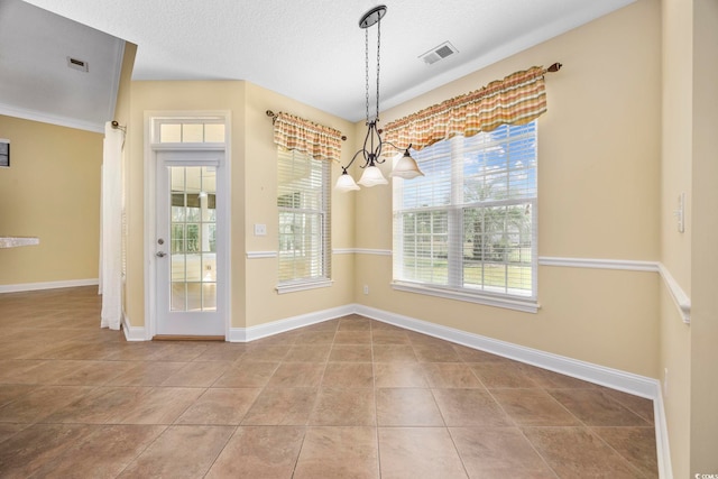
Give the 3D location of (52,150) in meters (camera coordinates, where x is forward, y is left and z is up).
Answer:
(5.18, 5.78, 1.67)

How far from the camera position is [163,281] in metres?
2.96

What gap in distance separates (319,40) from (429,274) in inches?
100

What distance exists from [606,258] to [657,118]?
0.98 metres

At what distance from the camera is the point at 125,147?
3.15 metres

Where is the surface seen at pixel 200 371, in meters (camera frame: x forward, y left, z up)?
(2.27, 1.31, -1.09)

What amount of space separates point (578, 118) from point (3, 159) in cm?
832

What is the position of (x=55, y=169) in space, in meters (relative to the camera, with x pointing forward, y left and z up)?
(5.21, 5.76, 1.32)

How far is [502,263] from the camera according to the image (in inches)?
103

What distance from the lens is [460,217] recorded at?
290cm

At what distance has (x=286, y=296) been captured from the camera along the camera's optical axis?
3328mm

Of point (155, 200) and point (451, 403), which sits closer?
point (451, 403)

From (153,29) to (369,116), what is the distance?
2.33 meters

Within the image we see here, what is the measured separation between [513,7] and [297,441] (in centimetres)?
319

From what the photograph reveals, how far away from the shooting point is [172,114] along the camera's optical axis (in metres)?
2.91

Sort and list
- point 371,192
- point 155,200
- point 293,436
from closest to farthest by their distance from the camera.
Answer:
point 293,436 < point 155,200 < point 371,192

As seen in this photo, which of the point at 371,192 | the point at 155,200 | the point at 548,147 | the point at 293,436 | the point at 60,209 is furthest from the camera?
the point at 60,209

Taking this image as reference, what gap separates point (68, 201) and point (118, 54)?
3.78 metres

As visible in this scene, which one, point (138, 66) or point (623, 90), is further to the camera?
point (138, 66)

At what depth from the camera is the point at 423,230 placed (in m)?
3.25

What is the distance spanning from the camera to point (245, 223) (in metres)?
2.97

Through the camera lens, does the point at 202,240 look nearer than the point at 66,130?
Yes

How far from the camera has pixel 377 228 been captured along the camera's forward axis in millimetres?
3703
